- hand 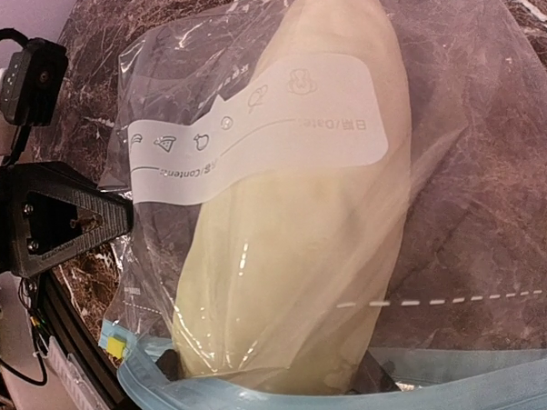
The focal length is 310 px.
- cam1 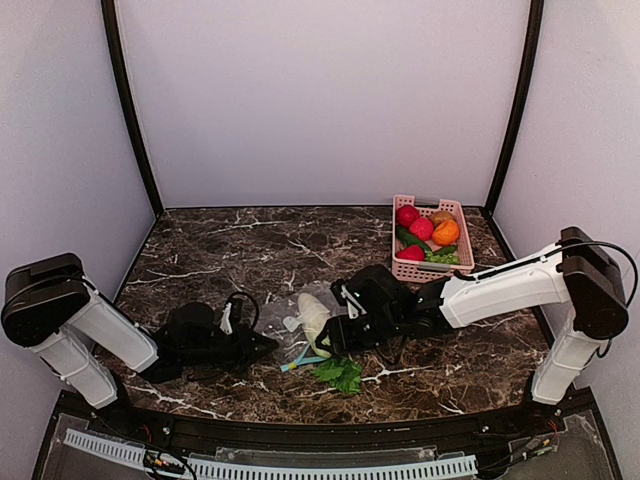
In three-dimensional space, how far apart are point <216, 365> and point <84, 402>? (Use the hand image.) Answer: ~31.2 cm.
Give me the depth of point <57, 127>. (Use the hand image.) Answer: ~32.3 cm.
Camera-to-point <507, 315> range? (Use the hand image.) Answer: ~9.9 cm.
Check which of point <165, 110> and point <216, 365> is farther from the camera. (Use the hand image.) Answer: Point <165, 110>.
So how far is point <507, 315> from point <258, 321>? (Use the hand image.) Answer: ~10.6 cm.
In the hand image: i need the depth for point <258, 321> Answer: ~7.7 cm.
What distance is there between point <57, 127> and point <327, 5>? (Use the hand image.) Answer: ~37.0 cm.
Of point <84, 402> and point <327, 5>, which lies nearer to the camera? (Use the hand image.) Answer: Point <327, 5>.
